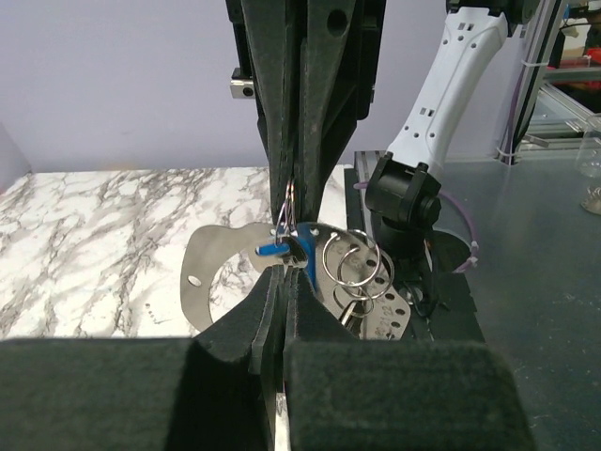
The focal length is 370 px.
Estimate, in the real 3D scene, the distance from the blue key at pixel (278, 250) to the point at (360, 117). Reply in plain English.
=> approx 9.7 centimeters
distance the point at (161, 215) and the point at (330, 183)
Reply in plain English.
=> The distance is about 31.7 centimeters.
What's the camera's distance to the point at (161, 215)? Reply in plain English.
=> 65.9 centimeters, roughly.
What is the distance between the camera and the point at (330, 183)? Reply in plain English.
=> It's 70.8 centimeters away.
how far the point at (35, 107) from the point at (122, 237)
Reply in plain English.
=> Straight line: 38.7 centimeters.
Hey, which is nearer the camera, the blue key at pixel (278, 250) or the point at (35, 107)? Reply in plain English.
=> The blue key at pixel (278, 250), it seems.
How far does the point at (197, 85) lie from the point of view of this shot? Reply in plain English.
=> Roughly 70.6 centimeters.
